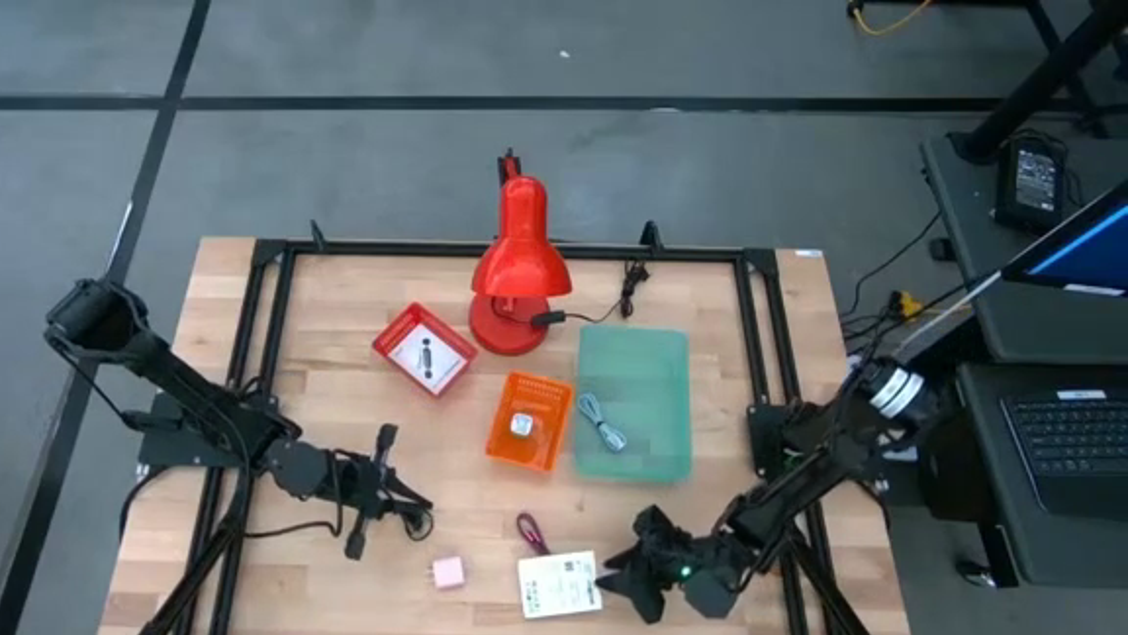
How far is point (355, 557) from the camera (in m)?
0.798
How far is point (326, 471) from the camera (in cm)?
81.7
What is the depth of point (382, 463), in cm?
86.1
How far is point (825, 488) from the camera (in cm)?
71.0
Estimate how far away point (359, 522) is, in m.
0.833
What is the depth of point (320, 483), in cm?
81.2
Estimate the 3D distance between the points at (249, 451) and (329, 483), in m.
0.109
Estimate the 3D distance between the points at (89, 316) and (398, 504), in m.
0.434
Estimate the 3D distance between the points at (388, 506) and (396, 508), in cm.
1.4
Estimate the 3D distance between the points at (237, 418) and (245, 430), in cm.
1.8
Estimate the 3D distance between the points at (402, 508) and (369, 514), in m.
0.046
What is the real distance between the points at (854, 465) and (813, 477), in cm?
5.1
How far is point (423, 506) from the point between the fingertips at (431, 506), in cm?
1.4
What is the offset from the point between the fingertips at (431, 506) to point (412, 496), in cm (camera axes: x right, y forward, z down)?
-2.5, -1.4, -1.7
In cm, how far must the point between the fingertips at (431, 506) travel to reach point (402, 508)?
4.4
